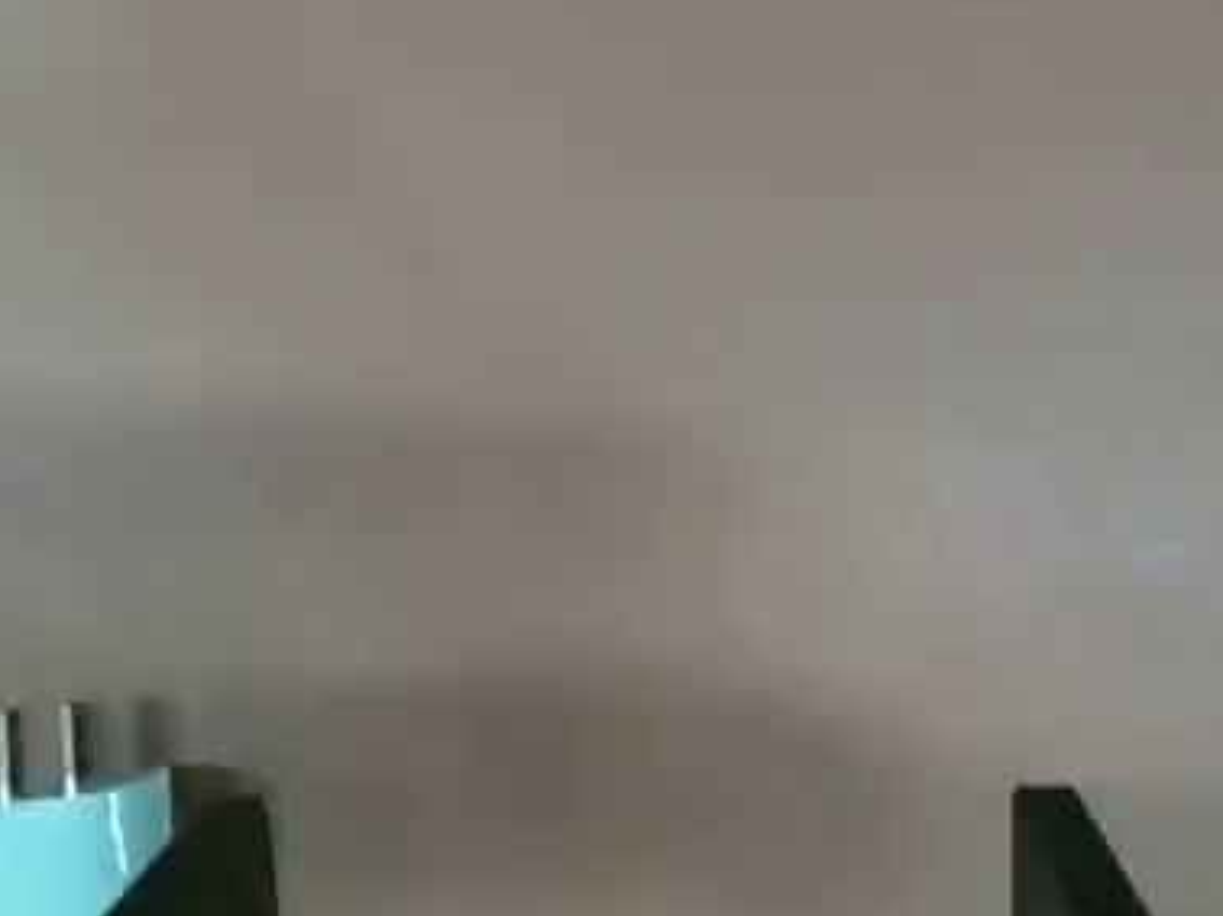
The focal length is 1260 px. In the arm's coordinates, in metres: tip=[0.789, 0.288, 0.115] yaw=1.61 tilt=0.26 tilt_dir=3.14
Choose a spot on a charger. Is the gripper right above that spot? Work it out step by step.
Charger: at (33, 856)
Going straight down, the gripper lands at: (678, 693)
Gap right in the image ≈ -0.121 m
Gap up in the image ≈ -0.027 m
Image right, in the arm's axes = (cos(yaw), sin(yaw)) = (cos(1.61), sin(1.61)) = (-0.039, 0.999)
Image up, in the arm's axes = (-sin(yaw), cos(yaw)) = (-0.999, -0.039)
Move = gap right × image right + gap up × image up = -0.121 × (-0.039, 0.999) + (-0.027) × (-0.999, -0.039) = (0.032, -0.120) m
New position = tip + move = (0.789, 0.288) + (0.032, -0.120) = (0.821, 0.168) m
Distance to move = √(0.032² + (-0.120)²) = 0.124 m
Lined up (within 0.02 m)? 0.124 ≥ 0.02, so no
